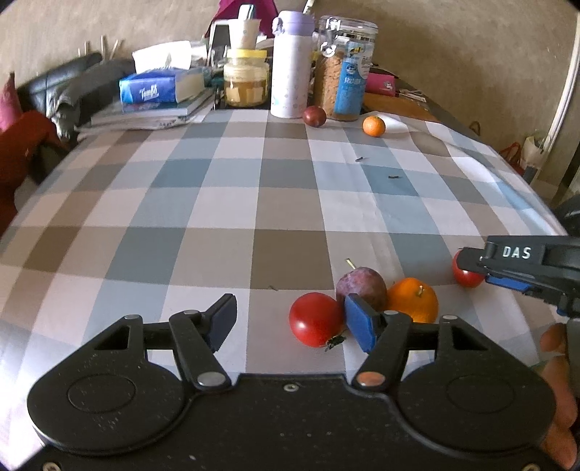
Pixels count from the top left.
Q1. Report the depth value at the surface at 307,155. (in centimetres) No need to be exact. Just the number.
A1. 34

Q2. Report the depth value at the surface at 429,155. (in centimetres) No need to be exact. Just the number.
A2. 39

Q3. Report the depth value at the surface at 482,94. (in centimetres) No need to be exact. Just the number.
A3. 132

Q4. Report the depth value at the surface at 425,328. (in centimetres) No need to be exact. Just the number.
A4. 9

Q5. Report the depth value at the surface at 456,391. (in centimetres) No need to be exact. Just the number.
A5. 5

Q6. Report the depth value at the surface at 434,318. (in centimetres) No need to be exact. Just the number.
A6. 16

